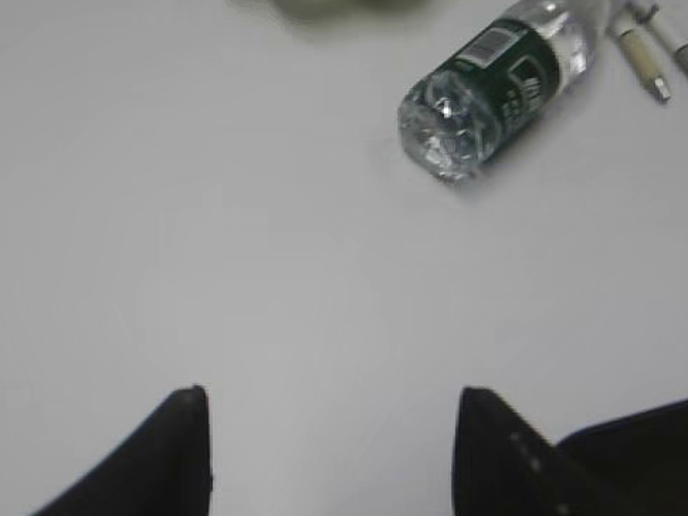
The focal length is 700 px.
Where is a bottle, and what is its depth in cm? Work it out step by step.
Position in the image: (473, 105)
Edges: (484, 31), (550, 99)
Size in the image = sqrt((550 - 484)^2 + (99 - 31)^2) = 95 px
Physical size ≈ 5.4 cm
Distance from the camera = focal length * physical size / size in the image = 700 * 5.4 / 95 = 39.8 cm
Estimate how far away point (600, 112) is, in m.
0.43
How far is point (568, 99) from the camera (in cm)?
43.9
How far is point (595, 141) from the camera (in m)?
0.42
